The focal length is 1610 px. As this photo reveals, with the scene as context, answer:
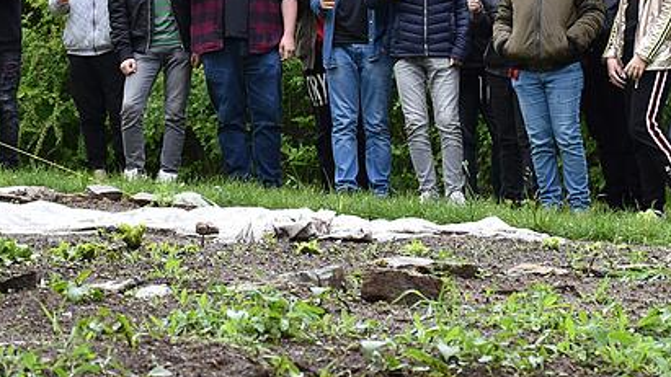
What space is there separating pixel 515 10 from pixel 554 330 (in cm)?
568

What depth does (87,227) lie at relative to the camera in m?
7.06

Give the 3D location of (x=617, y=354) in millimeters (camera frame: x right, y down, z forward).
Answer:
(735, 433, 4212)

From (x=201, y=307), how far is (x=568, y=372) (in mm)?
1040

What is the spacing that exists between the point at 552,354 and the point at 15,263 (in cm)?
205

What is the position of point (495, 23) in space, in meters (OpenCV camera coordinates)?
(1.00, -1.03, 10.09)

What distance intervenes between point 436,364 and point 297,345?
39 centimetres

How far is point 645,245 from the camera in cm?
736

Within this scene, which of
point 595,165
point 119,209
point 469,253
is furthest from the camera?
point 595,165

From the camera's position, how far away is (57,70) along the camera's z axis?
56.0ft

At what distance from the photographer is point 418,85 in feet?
34.8

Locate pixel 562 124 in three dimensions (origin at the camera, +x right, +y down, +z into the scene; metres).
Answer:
(1.38, -0.39, 9.79)

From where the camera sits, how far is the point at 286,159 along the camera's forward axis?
16810 mm

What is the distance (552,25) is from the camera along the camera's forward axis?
9.72 meters

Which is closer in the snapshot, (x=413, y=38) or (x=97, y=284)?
(x=97, y=284)

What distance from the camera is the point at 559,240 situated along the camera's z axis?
7189mm

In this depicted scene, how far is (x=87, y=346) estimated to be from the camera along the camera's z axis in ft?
12.8

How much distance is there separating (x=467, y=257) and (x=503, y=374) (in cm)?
228

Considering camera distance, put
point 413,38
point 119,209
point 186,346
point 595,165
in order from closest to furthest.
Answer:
1. point 186,346
2. point 119,209
3. point 413,38
4. point 595,165

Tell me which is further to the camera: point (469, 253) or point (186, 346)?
point (469, 253)

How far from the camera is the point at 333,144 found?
10738 mm

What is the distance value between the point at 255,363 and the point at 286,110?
13.1 metres
